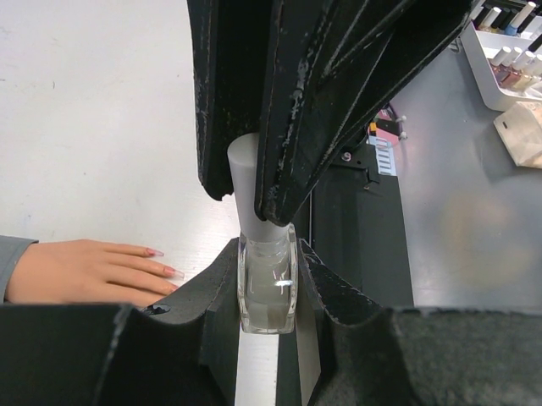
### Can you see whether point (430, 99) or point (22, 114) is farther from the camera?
Farther: point (430, 99)

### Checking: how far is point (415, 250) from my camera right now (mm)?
Roughly 446 mm from the viewpoint.

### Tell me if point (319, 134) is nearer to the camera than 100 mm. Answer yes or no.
yes

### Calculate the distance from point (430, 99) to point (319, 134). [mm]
Looks like 603 mm.

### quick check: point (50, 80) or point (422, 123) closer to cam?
Point (50, 80) is in front.

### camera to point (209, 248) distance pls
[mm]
The depth is 401 mm.

